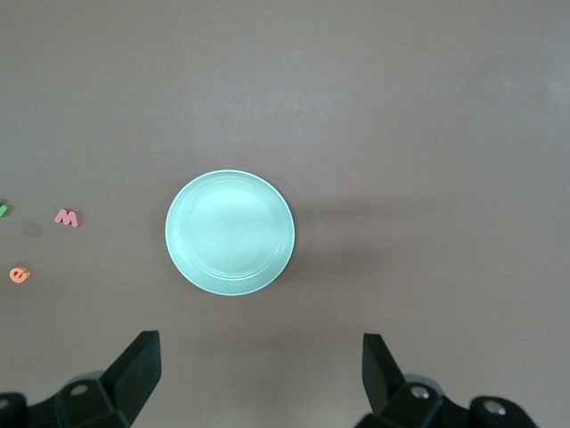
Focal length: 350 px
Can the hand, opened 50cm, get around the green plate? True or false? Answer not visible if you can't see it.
true
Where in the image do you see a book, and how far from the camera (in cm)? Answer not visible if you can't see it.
not visible
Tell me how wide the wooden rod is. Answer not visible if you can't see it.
not visible
